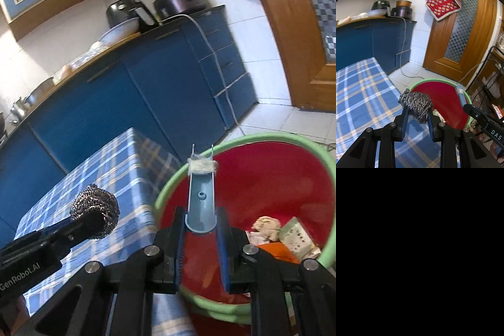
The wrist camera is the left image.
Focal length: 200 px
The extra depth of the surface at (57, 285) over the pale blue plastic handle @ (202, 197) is 4.1 inches.
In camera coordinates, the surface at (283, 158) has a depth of 9.9 inches.
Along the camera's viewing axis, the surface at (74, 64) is 28.0 inches out.
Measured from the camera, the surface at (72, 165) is 29.7 inches away.
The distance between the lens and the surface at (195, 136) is 42.2 inches.
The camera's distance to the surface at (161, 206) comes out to 11.0 inches.
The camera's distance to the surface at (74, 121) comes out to 28.2 inches.
